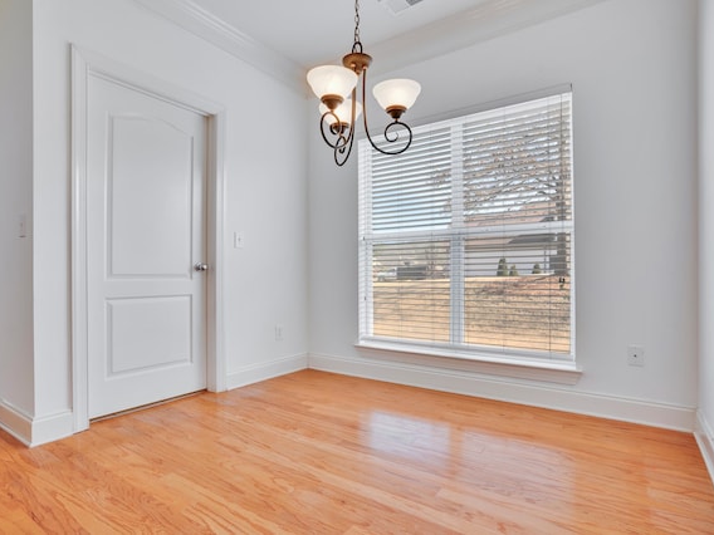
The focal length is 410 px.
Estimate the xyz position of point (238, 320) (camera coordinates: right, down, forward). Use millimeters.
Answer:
(-886, 398, 3078)

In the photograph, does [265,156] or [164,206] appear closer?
[164,206]

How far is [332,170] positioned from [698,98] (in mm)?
2414

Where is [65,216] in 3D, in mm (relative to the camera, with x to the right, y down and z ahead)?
(-1520, -266, 2153)

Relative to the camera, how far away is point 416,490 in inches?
63.2

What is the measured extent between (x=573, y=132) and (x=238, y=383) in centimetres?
279

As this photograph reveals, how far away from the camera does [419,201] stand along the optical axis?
10.2ft

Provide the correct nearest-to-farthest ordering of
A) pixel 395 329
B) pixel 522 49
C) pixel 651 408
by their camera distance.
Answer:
pixel 651 408 < pixel 522 49 < pixel 395 329

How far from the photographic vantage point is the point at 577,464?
6.00 ft

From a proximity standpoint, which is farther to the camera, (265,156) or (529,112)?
(265,156)

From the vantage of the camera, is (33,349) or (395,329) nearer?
(33,349)

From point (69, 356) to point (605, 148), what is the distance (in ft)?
10.4

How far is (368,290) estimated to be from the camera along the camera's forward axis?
3.38 metres

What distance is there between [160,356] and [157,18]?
2.12 meters

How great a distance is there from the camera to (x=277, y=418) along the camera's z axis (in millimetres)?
2399

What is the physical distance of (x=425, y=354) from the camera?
3.02 meters

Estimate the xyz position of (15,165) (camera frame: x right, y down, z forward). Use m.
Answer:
(-1.80, -0.54, 2.17)

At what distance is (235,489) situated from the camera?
1.62 m

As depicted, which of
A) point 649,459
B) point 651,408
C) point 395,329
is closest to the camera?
point 649,459

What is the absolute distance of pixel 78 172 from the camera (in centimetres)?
220

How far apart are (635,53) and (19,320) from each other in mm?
3618

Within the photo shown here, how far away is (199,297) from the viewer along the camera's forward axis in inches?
114

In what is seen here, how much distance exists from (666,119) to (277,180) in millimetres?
2594
